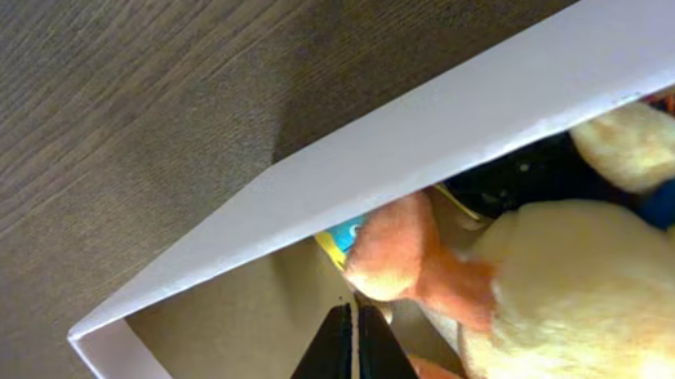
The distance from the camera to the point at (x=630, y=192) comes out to 10cm.
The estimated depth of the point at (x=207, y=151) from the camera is 19cm.
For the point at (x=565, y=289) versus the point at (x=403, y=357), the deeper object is the point at (x=565, y=289).
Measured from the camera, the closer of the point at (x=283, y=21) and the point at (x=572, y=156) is the point at (x=572, y=156).
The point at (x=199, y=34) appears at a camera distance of 17cm.
